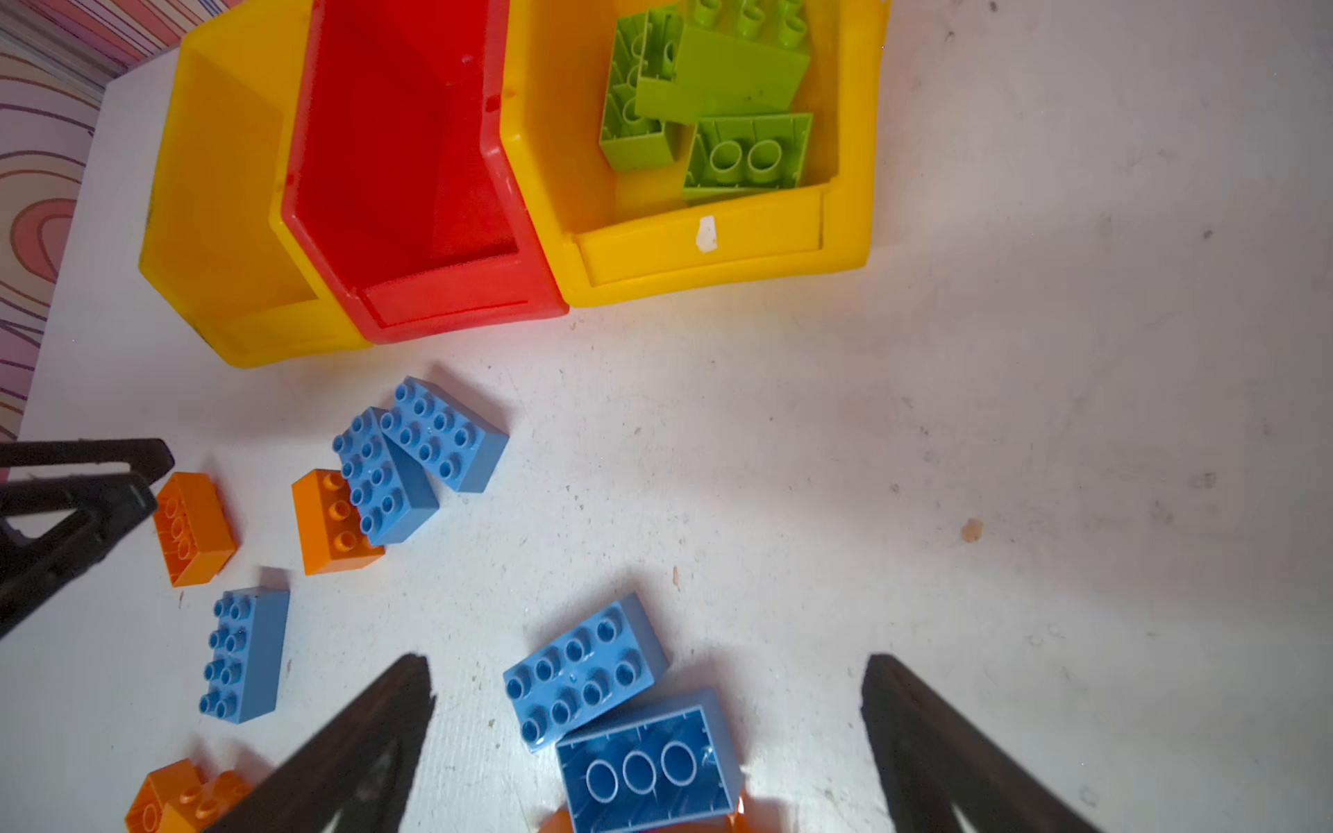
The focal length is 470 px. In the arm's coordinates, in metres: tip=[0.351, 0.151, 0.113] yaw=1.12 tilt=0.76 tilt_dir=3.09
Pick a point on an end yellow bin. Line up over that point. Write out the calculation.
End yellow bin: pixel (219, 262)
Going straight down, the gripper lands at: (739, 608)
Gap right in the image ≈ -0.302 m
Gap up in the image ≈ 0.177 m
Image right, in the arm's axes = (cos(yaw), sin(yaw)) = (cos(1.12), sin(1.12)) = (0.436, 0.900)
Image up, in the arm's axes = (-sin(yaw), cos(yaw)) = (-0.900, 0.436)
Move = gap right × image right + gap up × image up = -0.302 × (0.436, 0.900) + 0.177 × (-0.900, 0.436) = (-0.291, -0.195) m
New position = tip + move = (0.351, 0.151) + (-0.291, -0.195) = (0.060, -0.044) m
Distance to move = √((-0.291)² + (-0.195)²) = 0.350 m
Lined up to begin with (within 0.02 m)? 0.350 ≥ 0.02, so no
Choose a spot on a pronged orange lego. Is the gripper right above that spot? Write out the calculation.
Pronged orange lego: pixel (335, 548)
Going straight down, the gripper lands at: (739, 608)
Gap right in the image ≈ -0.198 m
Gap up in the image ≈ 0.020 m
Image right, in the arm's axes = (cos(yaw), sin(yaw)) = (cos(1.12), sin(1.12)) = (0.436, 0.900)
Image up, in the arm's axes = (-sin(yaw), cos(yaw)) = (-0.900, 0.436)
Move = gap right × image right + gap up × image up = -0.198 × (0.436, 0.900) + 0.020 × (-0.900, 0.436) = (-0.104, -0.169) m
New position = tip + move = (0.351, 0.151) + (-0.104, -0.169) = (0.247, -0.018) m
Distance to move = √((-0.104)² + (-0.169)²) = 0.198 m
Lined up (within 0.02 m)? 0.198 ≥ 0.02, so no
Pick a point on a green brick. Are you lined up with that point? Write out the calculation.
Green brick: pixel (747, 154)
Going straight down, the gripper lands at: (739, 608)
Gap right in the image ≈ 0.015 m
Gap up in the image ≈ 0.174 m
Image right, in the arm's axes = (cos(yaw), sin(yaw)) = (cos(1.12), sin(1.12)) = (0.436, 0.900)
Image up, in the arm's axes = (-sin(yaw), cos(yaw)) = (-0.900, 0.436)
Move = gap right × image right + gap up × image up = 0.015 × (0.436, 0.900) + 0.174 × (-0.900, 0.436) = (-0.150, 0.089) m
New position = tip + move = (0.351, 0.151) + (-0.150, 0.089) = (0.201, 0.240) m
Distance to move = √((-0.150)² + 0.089²) = 0.174 m
Lined up (within 0.02 m)? 0.174 ≥ 0.02, so no
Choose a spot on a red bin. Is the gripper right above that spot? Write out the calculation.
Red bin: pixel (405, 215)
Going straight down, the gripper lands at: (739, 608)
Gap right in the image ≈ -0.177 m
Gap up in the image ≈ 0.191 m
Image right, in the arm's axes = (cos(yaw), sin(yaw)) = (cos(1.12), sin(1.12)) = (0.436, 0.900)
Image up, in the arm's axes = (-sin(yaw), cos(yaw)) = (-0.900, 0.436)
Move = gap right × image right + gap up × image up = -0.177 × (0.436, 0.900) + 0.191 × (-0.900, 0.436) = (-0.249, -0.076) m
New position = tip + move = (0.351, 0.151) + (-0.249, -0.076) = (0.102, 0.075) m
Distance to move = √((-0.249)² + (-0.076)²) = 0.260 m
Lined up (within 0.02 m)? 0.260 ≥ 0.02, so no
